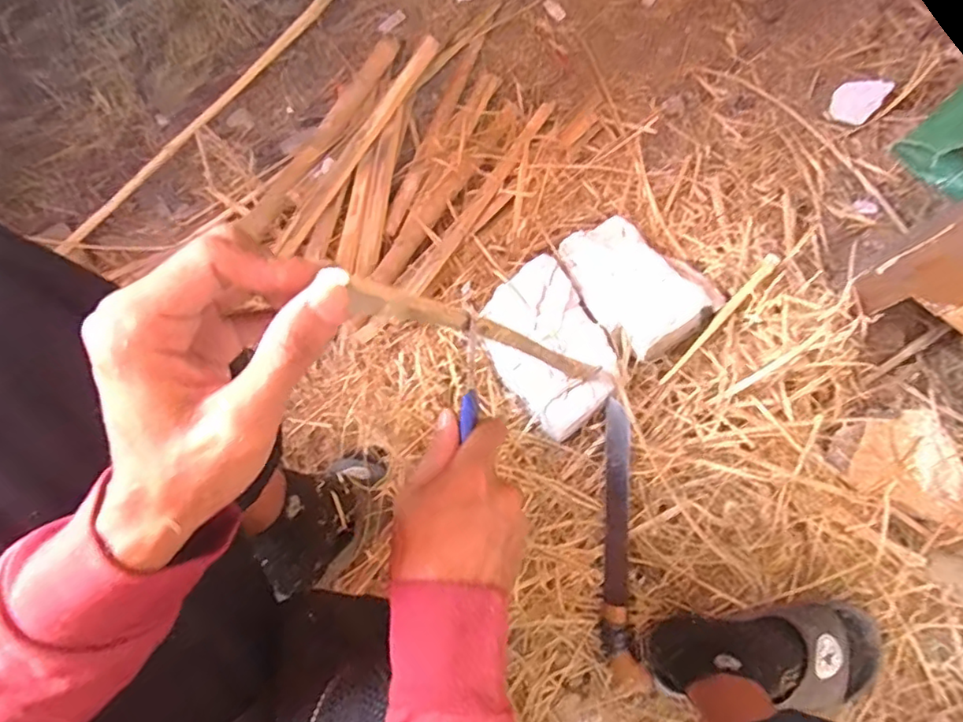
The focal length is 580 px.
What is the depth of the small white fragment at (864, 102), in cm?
93.0
